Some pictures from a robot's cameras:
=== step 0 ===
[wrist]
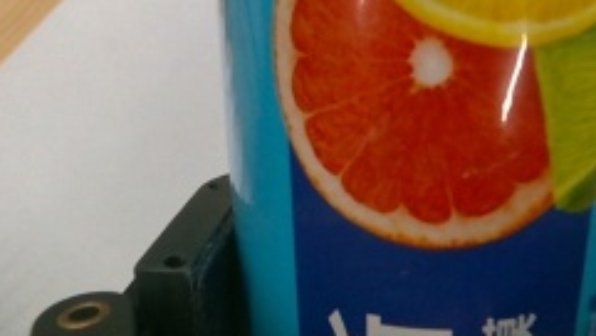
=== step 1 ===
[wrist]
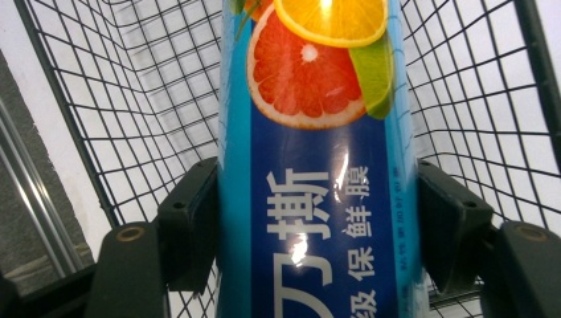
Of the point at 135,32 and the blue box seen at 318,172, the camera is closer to the blue box seen at 318,172.
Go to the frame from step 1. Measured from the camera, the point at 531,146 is 158 millimeters away.
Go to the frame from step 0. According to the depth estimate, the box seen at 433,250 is 56 millimeters from the camera.
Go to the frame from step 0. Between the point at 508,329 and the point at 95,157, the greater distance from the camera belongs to the point at 95,157.
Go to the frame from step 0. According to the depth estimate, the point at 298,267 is 64 millimeters from the camera.
